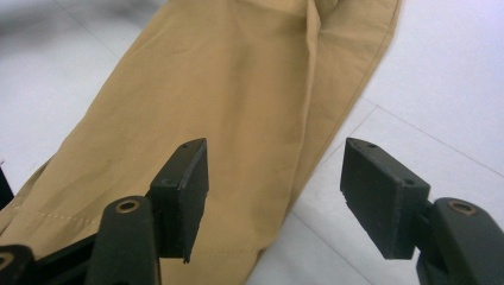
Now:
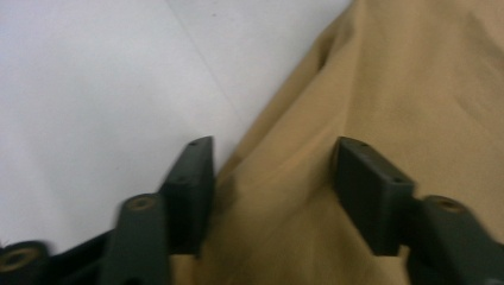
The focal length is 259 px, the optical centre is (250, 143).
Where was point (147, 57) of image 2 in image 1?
[86, 66]
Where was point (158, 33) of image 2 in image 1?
[92, 55]
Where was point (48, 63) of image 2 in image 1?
[30, 81]
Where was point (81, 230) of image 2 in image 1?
[45, 148]
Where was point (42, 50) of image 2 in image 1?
[27, 76]
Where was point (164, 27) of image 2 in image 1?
[96, 52]
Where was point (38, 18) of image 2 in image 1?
[26, 64]
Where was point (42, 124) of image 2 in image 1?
[24, 107]
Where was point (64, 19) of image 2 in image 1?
[40, 61]
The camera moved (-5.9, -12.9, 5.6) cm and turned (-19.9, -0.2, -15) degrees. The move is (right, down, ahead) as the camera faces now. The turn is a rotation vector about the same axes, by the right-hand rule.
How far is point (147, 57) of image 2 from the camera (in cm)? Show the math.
Match in image 1: (86, 66)
Lens distortion: small
With the camera's turn undone = (86, 66) rotated by (19.9, 0.2, 15) degrees = (95, -101)
Parallax in y = -101 − 57 = -158 px
Pixels from centre = -101 − 143 = -244 px
Depth = (focal length × move down − pixels from centre × move ahead) ÷ parallax = (259 × (-12.9) − (-244) × 5.6) ÷ (-158) = (-3341.1 − (-1366.4)) ÷ (-158) = -1974.7 ÷ (-158) = 12.5 cm
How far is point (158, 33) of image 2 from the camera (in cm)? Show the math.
Match in image 1: (92, 55)
Lens distortion: small
With the camera's turn undone = (92, 55) rotated by (19.9, 0.2, 15) degrees = (103, -115)
Parallax in y = -115 − 33 = -148 px
Pixels from centre = -115 − 143 = -258 px
Depth = (focal length × move down − pixels from centre × move ahead) ÷ parallax = (259 × (-12.9) − (-258) × 5.6) ÷ (-148) = (-3341.1 − (-1444.8)) ÷ (-148) = -1896.3 ÷ (-148) = 12.8 cm
